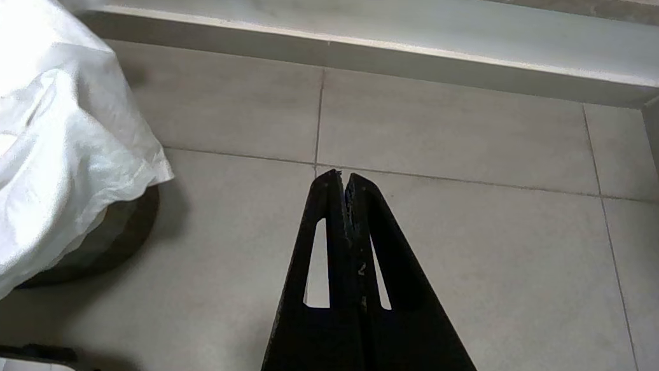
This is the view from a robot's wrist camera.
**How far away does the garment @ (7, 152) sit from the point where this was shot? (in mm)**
363 millimeters.

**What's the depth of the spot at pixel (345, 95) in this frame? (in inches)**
35.1 inches.

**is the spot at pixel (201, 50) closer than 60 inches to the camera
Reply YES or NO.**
YES.

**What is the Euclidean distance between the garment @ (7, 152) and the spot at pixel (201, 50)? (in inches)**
22.4 inches.

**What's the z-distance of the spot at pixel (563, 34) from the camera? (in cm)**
81.7 centimeters.

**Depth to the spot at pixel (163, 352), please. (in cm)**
64.7 centimeters.

